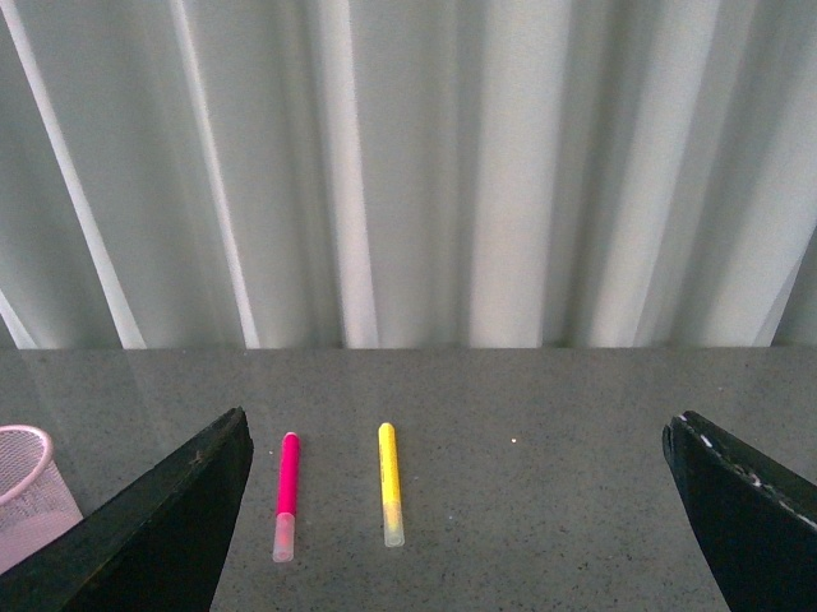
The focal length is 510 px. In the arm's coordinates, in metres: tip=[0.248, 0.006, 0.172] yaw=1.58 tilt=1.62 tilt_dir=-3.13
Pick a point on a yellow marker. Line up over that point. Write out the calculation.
Yellow marker: at (389, 478)
Going straight down, the gripper lands: below the picture
Gap right in the picture ~ -0.035 m
Gap up in the picture ~ 0.253 m
Picture right, in the arm's axes = (cos(yaw), sin(yaw)) = (cos(1.58), sin(1.58)) = (-0.009, 1.000)
Picture up, in the arm's axes = (-sin(yaw), cos(yaw)) = (-1.000, -0.009)
Move = gap right * picture right + gap up * picture up = -0.035 * (-0.009, 1.000) + 0.253 * (-1.000, -0.009) = (-0.253, -0.037) m
New position = tip + move = (0.248, 0.006) + (-0.253, -0.037) = (-0.005, -0.031) m
Length of the move = sqrt((-0.253)**2 + (-0.037)**2) = 0.256 m
Lined up before the move (within 0.02 m)? 0.256 >= 0.02, so no
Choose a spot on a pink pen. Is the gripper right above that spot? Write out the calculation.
Pink pen: at (290, 446)
Going straight down, the gripper lands: below the picture
Gap right in the picture ~ -0.130 m
Gap up in the picture ~ 0.290 m
Picture right, in the arm's axes = (cos(yaw), sin(yaw)) = (cos(1.58), sin(1.58)) = (-0.009, 1.000)
Picture up, in the arm's axes = (-sin(yaw), cos(yaw)) = (-1.000, -0.009)
Move = gap right * picture right + gap up * picture up = -0.130 * (-0.009, 1.000) + 0.290 * (-1.000, -0.009) = (-0.289, -0.133) m
New position = tip + move = (0.248, 0.006) + (-0.289, -0.133) = (-0.041, -0.127) m
Length of the move = sqrt((-0.289)**2 + (-0.133)**2) = 0.318 m
Lined up (within 0.02 m)? 0.318 >= 0.02, so no
